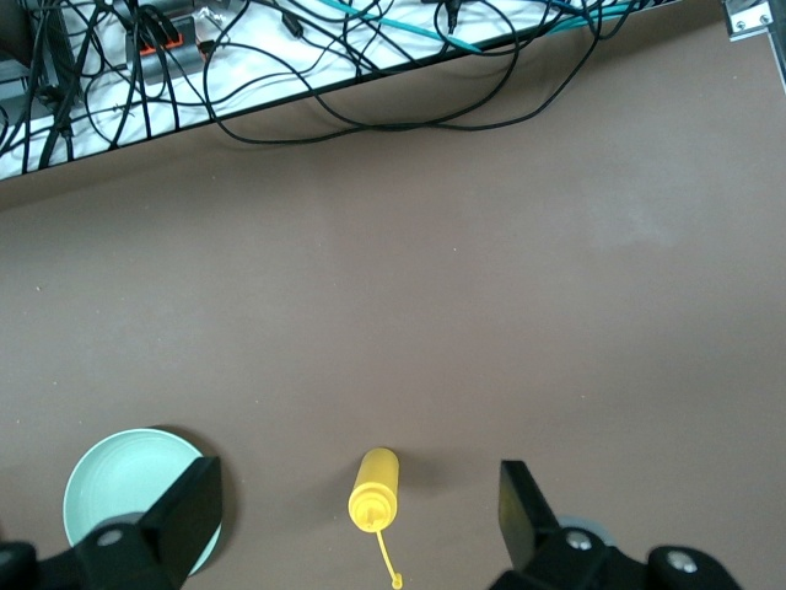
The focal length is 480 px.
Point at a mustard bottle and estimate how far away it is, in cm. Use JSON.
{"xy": [375, 488], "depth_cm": 45.2}
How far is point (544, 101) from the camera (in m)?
0.61
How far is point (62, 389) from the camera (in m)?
0.61
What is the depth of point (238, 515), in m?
0.60
